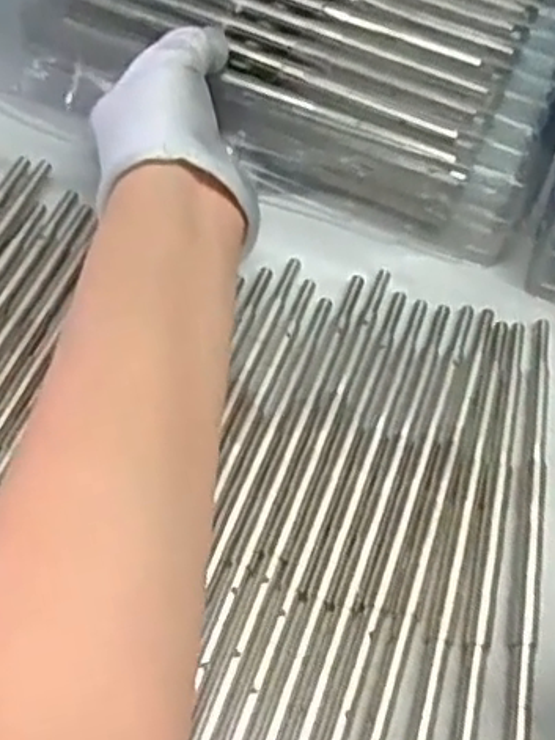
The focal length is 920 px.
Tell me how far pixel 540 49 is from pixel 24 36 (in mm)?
246

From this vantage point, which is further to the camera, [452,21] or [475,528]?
[452,21]

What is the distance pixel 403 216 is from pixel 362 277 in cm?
3.5

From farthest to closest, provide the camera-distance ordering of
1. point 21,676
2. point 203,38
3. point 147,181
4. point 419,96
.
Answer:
point 419,96
point 203,38
point 147,181
point 21,676

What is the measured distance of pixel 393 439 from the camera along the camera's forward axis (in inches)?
14.41

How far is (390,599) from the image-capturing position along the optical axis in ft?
1.09

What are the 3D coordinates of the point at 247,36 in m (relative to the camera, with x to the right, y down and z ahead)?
(-0.014, -0.152, 0.423)

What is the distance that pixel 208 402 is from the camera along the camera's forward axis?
1.019 ft

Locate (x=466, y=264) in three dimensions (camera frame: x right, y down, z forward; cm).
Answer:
(8.5, -4.7, 41.6)

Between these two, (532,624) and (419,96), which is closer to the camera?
(532,624)

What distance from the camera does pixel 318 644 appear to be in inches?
12.70

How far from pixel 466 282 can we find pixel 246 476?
138mm

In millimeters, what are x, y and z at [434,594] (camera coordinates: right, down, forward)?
(57, 81, 332)

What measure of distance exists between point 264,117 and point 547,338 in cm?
15.6

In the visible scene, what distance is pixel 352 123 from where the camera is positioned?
0.40m

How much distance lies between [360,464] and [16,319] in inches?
6.20

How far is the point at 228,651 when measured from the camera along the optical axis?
319mm

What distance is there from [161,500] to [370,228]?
191mm

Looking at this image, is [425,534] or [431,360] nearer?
[425,534]

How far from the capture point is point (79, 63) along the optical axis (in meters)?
0.42

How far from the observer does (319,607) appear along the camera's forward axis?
1.080 feet

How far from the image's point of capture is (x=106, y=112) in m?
0.38

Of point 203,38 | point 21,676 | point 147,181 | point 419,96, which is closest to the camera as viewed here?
point 21,676
